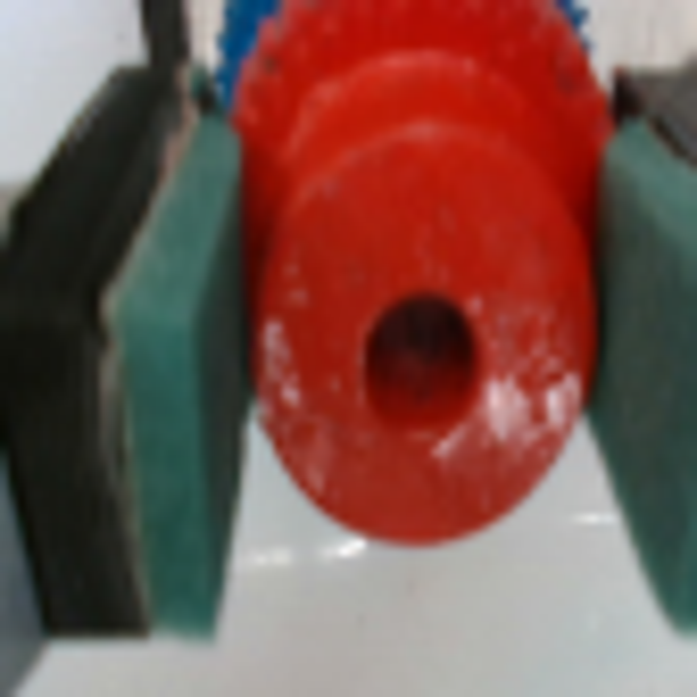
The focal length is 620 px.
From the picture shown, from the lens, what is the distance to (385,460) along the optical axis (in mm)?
97

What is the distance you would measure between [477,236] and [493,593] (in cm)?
31.3

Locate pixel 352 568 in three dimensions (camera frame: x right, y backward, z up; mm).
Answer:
(1, -341, -124)

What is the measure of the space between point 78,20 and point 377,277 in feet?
1.00

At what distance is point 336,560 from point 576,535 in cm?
14.0

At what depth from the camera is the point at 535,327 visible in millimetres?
93

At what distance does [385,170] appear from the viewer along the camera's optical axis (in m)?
0.09

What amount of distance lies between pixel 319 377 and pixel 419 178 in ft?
0.11

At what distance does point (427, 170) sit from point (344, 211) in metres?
0.01

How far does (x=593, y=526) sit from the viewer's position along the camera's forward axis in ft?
1.11

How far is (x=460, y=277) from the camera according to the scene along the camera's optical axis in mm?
90

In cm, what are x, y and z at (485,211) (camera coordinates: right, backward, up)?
(2.0, -8.9, 2.0)

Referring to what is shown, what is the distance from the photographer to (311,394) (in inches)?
3.71

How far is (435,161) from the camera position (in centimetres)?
8.7

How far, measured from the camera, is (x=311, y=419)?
9.5 centimetres

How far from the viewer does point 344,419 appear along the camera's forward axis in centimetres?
9.5

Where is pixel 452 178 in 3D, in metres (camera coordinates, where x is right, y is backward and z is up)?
(0.015, -0.087, 0.025)
